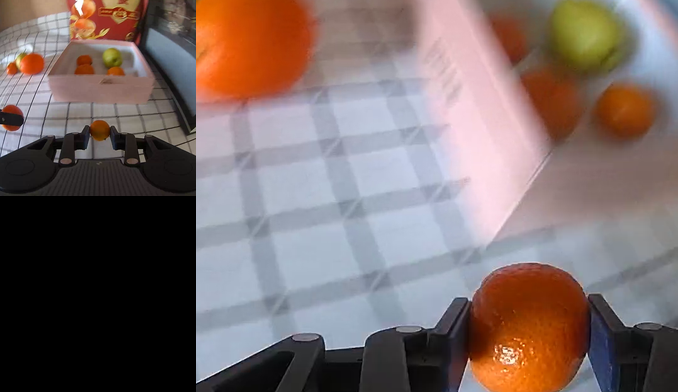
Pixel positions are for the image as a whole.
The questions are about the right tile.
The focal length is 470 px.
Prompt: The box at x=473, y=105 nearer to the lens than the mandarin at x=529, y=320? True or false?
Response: False

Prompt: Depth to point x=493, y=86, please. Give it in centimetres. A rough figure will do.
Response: 22 centimetres

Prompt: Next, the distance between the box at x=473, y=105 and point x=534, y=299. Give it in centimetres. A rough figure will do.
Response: 13 centimetres

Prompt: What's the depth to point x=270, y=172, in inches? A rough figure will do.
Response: 9 inches

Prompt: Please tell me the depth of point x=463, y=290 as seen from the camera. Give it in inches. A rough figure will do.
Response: 9 inches

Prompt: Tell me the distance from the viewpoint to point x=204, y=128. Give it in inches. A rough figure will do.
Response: 9 inches

